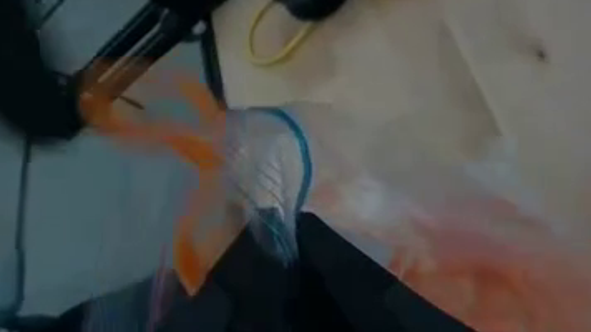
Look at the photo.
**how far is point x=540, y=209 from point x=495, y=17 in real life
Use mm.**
126 millimeters

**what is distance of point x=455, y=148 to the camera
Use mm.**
346 millimeters

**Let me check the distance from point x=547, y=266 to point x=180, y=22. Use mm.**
420 millimeters

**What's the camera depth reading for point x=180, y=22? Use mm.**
553 millimeters

